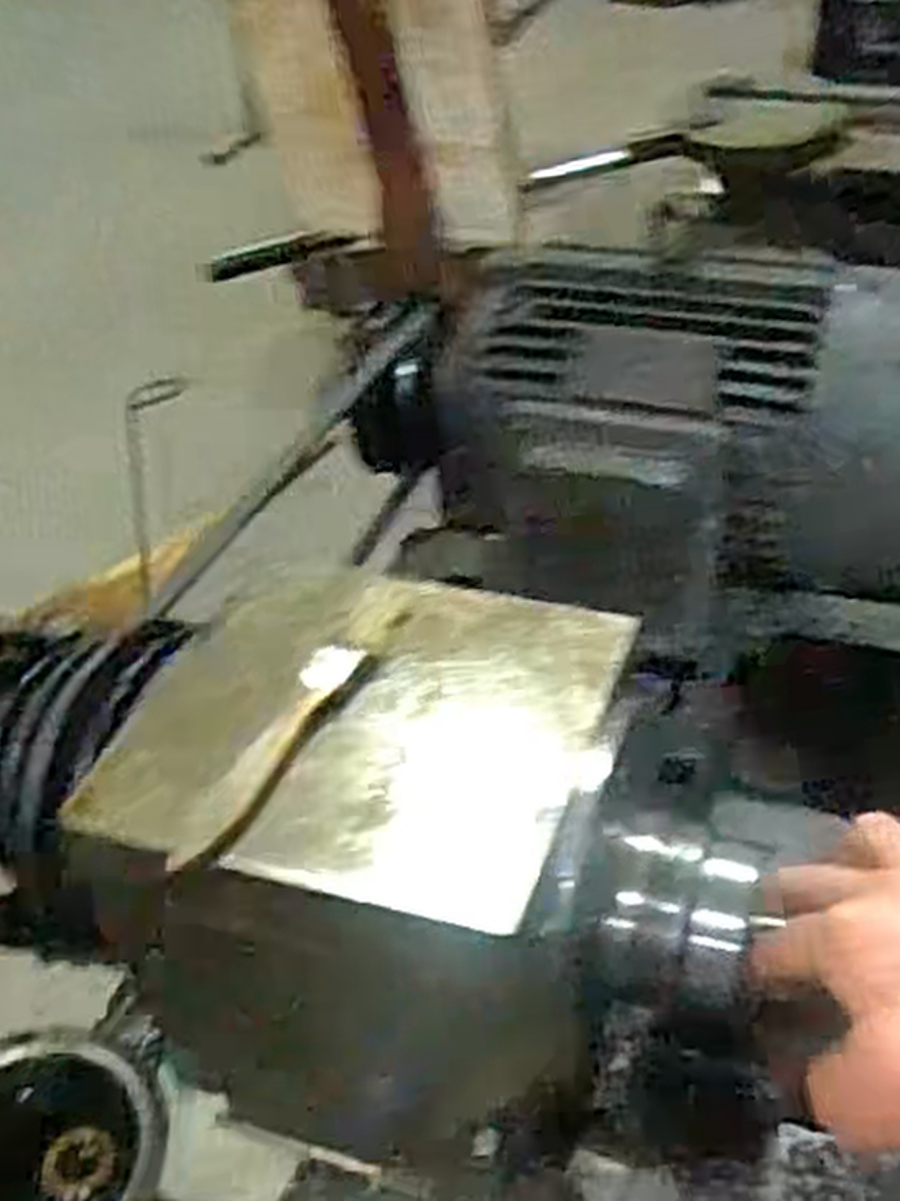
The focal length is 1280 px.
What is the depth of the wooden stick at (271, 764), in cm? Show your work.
Opposite edges: (353, 647), (175, 873)
Real span: about 10.5 cm
Span in the image = sqrt((353 - 175)^2 + (873 - 647)^2) = 288 px
Distance from the camera = focal length * real span / span in the image = 1280 * 10.5 / 288 = 46.7 cm
